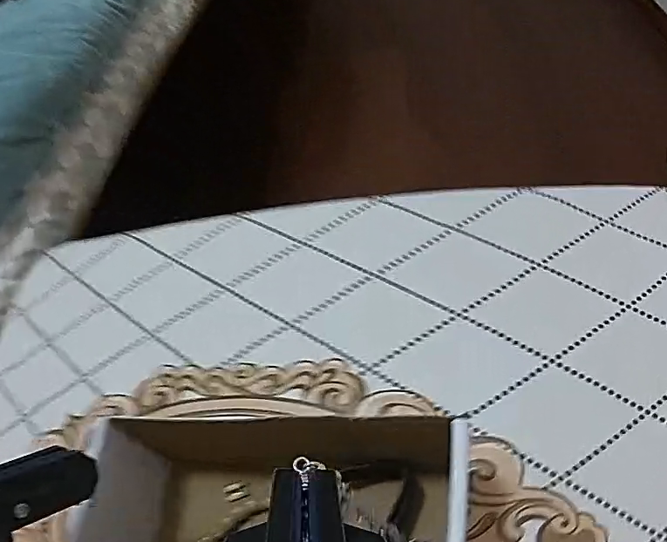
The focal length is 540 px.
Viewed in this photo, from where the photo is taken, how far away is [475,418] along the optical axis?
27.2 centimetres

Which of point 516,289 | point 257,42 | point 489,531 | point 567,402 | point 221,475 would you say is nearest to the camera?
point 489,531

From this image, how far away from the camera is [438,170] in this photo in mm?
1032

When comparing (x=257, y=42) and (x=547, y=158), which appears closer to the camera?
(x=547, y=158)

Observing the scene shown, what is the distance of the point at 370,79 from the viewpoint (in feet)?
4.179

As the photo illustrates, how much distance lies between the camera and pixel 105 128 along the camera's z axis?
25.42 inches

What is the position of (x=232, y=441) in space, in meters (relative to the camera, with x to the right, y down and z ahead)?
(-0.049, 0.083, 0.250)

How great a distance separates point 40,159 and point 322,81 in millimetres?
897

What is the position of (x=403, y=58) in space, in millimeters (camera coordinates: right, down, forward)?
(181, -548, 1302)

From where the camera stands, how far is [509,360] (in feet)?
0.944

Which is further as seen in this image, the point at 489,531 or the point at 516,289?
the point at 516,289

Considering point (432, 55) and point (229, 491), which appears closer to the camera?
point (229, 491)

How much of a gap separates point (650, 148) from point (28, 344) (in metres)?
1.093

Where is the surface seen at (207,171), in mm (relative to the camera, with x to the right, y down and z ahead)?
(-287, -236, 1213)

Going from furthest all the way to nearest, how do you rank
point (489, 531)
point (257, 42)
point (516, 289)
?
point (257, 42), point (516, 289), point (489, 531)

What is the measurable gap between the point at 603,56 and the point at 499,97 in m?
0.338

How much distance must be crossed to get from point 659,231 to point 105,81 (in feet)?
2.255

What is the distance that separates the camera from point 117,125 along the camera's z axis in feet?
2.191

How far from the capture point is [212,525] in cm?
26.7

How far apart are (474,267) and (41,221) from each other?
1.492 ft

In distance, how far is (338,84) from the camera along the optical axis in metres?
1.294

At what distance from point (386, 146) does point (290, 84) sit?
399mm

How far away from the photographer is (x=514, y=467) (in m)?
0.250
